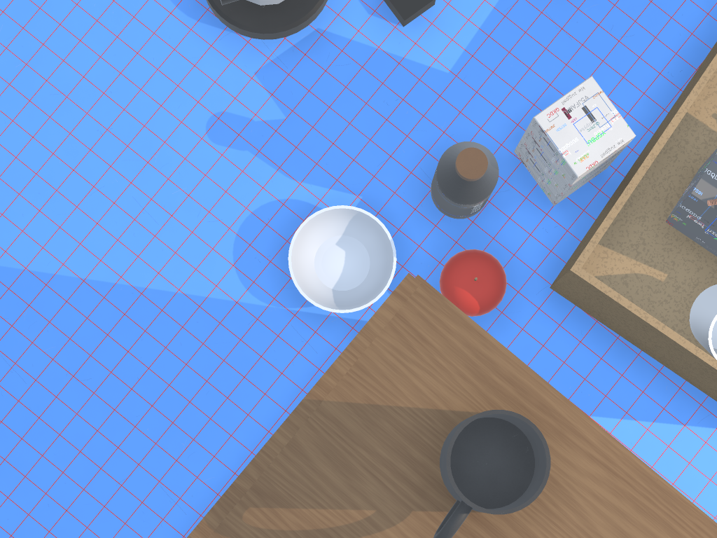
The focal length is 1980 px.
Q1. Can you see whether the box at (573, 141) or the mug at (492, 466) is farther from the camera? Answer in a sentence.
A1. When the box at (573, 141) and the mug at (492, 466) are compared by camera distance, the farther is the box.

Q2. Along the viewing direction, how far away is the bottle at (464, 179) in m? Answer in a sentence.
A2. In camera coordinates, the bottle at (464, 179) has a depth of 1.86 m.

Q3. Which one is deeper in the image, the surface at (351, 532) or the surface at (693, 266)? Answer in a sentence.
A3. Of the surface at (693, 266) and the surface at (351, 532), the more distant from the viewpoint is the surface at (693, 266).

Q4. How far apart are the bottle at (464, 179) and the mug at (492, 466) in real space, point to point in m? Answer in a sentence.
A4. From the bottle at (464, 179) to the mug at (492, 466) it is 0.44 m.

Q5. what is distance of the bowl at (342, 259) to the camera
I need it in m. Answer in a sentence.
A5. From the look of it, the bowl at (342, 259) is 2.00 m from the camera.

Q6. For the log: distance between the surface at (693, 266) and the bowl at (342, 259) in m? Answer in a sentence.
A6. In the real scene, the surface at (693, 266) and the bowl at (342, 259) are separated by 0.36 m, point to point.

